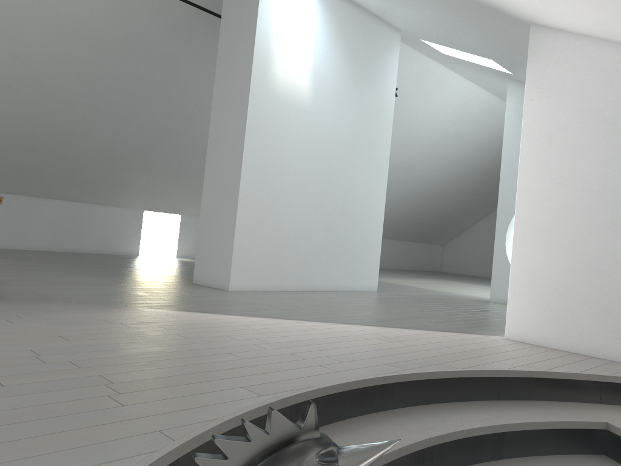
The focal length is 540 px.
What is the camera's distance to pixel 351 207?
726 centimetres

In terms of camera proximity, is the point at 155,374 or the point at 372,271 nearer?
the point at 155,374

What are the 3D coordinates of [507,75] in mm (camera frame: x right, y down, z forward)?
(2918, -2088, 7946)

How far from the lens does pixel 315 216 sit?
6.77 metres

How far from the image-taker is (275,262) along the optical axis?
6.31m

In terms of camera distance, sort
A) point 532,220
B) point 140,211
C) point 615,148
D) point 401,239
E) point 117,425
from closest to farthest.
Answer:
point 117,425 < point 615,148 < point 532,220 < point 140,211 < point 401,239

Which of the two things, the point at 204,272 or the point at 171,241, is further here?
the point at 171,241

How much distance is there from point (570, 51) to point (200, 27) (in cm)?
498

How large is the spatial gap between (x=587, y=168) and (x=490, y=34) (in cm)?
219

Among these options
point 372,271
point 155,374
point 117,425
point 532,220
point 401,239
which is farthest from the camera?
point 401,239

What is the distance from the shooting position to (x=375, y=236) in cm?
767

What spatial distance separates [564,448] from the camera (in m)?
2.80

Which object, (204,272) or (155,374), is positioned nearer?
(155,374)

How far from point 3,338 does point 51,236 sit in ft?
24.2

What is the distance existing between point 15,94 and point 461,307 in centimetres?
650

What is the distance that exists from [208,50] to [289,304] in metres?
4.41

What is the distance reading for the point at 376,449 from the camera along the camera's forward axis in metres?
0.87

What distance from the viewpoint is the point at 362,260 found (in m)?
7.47

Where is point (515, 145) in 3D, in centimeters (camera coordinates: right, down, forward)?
(302, -105, 793)

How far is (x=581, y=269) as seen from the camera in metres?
4.00

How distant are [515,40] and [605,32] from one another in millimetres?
1563

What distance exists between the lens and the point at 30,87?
287 inches

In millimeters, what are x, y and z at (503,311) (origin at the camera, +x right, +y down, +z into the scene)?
(2363, 1162, 6596)
